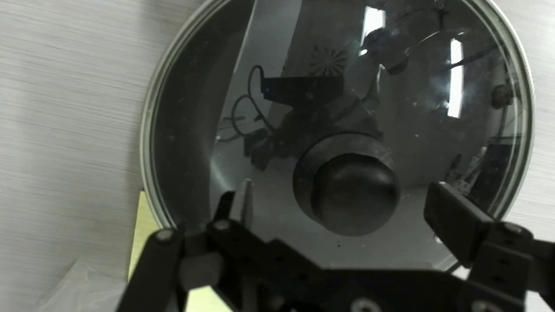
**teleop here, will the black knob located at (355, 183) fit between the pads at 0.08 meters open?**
Yes.

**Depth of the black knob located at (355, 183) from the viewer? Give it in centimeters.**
16.2

